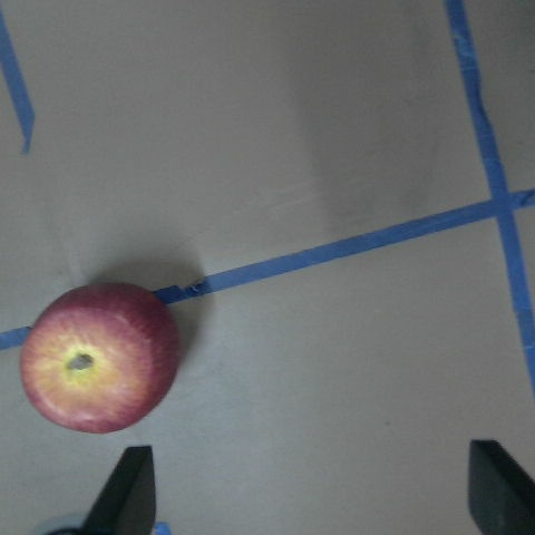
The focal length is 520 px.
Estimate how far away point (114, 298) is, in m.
0.253
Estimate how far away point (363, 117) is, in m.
0.283
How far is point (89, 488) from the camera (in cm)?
31.9
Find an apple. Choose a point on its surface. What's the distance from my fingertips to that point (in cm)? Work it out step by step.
Where the fingertips would meet: pixel (307, 454), depth ≈ 16.0 cm
Apple: pixel (100, 357), depth ≈ 24.3 cm
Forward = object depth − fingertip depth = 24.3 − 16.0 = 8.3 cm
Right of the fingertips ≈ -9.1 cm
Down from the fingertips ≈ -1.6 cm
Distance = √(forward² + right² + down²) = √(8.3² + (-9.1)² + (-1.6)²) = 12.4 cm
